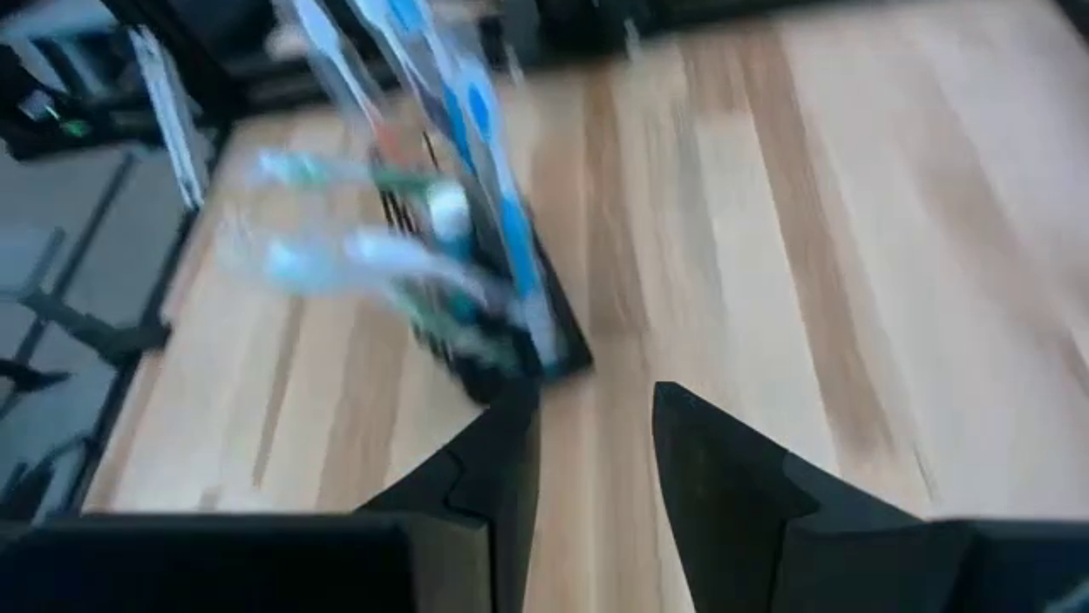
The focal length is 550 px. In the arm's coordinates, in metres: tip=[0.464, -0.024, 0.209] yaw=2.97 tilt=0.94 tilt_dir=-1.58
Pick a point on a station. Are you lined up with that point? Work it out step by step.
Station: at (485, 324)
Where the gripper would land if lowered vertically: (655, 560)
Error right in the image ≈ -0.075 m
Error up in the image ≈ 0.110 m
Image right, in the arm's axes = (cos(yaw), sin(yaw)) = (cos(2.97), sin(2.97)) = (-0.985, 0.171)
Image up, in the arm's axes = (-sin(yaw), cos(yaw)) = (-0.171, -0.985)
Move = error right · image right + error up · image up = -0.075 · (-0.985, 0.171) + 0.110 · (-0.171, -0.985) = (0.055, -0.121) m
New position = tip + move = (0.464, -0.024) + (0.055, -0.121) = (0.519, -0.145) m
Length of the move = √(0.055² + (-0.121)²) = 0.133 m
Lined up (within 0.02 m)? 0.133 ≥ 0.02, so no
